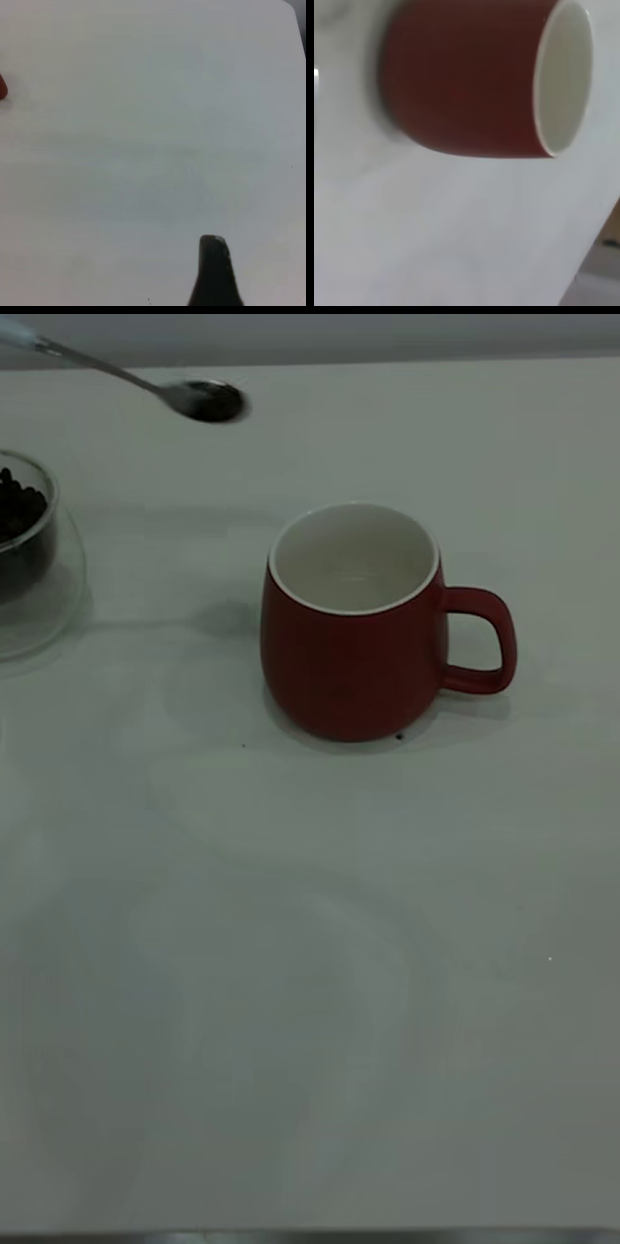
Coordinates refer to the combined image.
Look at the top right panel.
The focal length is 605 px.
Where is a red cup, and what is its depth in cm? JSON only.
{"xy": [475, 69], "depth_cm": 27.2}
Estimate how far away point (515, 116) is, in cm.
26.9
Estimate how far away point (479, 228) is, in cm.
41.9
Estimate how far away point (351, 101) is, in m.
0.290
